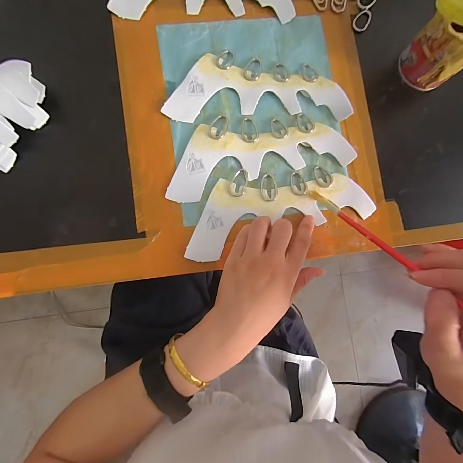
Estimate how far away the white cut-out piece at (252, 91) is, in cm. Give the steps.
Edge pixels: (162, 105), (351, 104)
True size ≈ 22.5 cm
Apparent size = √((351 − 162)² + (105 − 104)²) = 189 px
Focal length ≈ 260 px
Distance from the camera = focal length × true size / apparent size = 260 × 22.5 / 189 = 31.0 cm
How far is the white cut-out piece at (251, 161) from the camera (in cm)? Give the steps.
Edge pixels: (165, 194), (354, 149)
True size ≈ 22.5 cm
Apparent size = √((354 − 165)² + (194 − 149)²) = 194 px
Distance from the camera = focal length × true size / apparent size = 260 × 22.5 / 194 = 30.2 cm
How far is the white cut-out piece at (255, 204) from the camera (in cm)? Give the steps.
Edge pixels: (184, 255), (374, 203)
True size ≈ 22.9 cm
Apparent size = √((374 − 184)² + (255 − 203)²) = 197 px
Distance from the camera = focal length × true size / apparent size = 260 × 22.9 / 197 = 30.2 cm
